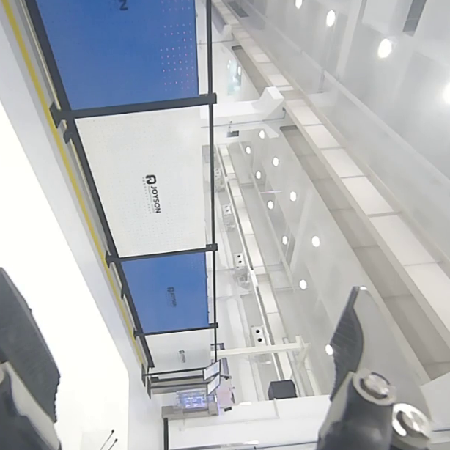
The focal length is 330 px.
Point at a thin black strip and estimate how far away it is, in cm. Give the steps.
Location: (200, 100)
Opposite edges: (60, 116), (216, 98)
Size in the image = sqrt((216 - 60)^2 + (116 - 98)^2) = 157 px
Real size ≈ 89.0 cm
Depth = focal length * real size / size in the image = 330 * 89.0 / 157 = 187.1 cm
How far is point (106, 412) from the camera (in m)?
0.73
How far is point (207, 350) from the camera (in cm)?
391.7
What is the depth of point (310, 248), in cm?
558.9
